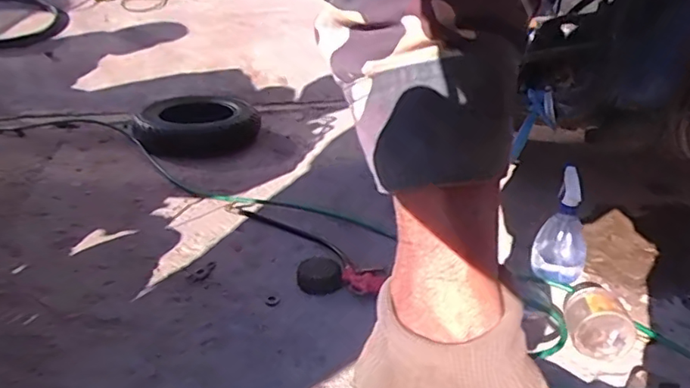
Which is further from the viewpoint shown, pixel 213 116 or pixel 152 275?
pixel 213 116

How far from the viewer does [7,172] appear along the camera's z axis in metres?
1.26

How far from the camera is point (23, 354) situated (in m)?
0.74

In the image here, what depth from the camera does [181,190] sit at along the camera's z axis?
4.078 ft

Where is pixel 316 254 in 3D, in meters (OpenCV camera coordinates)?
(-0.051, 0.108, 0.992)

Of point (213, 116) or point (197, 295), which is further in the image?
point (213, 116)

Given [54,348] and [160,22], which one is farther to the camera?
[160,22]

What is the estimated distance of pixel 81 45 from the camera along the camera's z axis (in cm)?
195.5

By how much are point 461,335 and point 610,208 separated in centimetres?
108.6

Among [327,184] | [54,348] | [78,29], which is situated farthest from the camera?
[78,29]

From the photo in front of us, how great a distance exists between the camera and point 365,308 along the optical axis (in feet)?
2.77

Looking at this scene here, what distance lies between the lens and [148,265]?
0.95m

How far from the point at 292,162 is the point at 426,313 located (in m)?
1.18

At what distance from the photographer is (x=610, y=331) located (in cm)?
77.2

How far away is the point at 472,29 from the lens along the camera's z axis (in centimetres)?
23.6

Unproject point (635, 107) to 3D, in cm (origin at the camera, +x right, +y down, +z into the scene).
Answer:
(43.7, -13.0, 83.1)

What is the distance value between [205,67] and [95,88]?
1.186 feet

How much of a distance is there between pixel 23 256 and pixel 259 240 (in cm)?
40.4

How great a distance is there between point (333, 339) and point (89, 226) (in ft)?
1.86

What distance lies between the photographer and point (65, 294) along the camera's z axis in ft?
2.82

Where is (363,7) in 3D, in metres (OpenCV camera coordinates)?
(0.008, -0.083, 0.246)

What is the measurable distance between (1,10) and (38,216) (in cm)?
143.9

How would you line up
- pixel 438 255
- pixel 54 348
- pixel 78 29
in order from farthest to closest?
1. pixel 78 29
2. pixel 54 348
3. pixel 438 255
